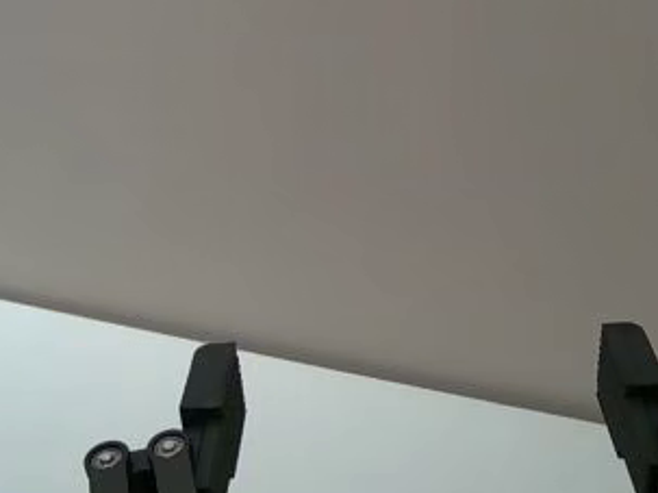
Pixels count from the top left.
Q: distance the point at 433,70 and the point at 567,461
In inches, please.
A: 8.0 inches
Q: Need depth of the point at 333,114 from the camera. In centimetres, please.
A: 43.1 centimetres
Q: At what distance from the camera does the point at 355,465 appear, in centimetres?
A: 44.0 centimetres
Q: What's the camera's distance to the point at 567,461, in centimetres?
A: 43.1 centimetres
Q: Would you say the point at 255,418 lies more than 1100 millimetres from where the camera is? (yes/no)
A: no
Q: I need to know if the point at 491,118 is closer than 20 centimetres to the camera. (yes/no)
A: no
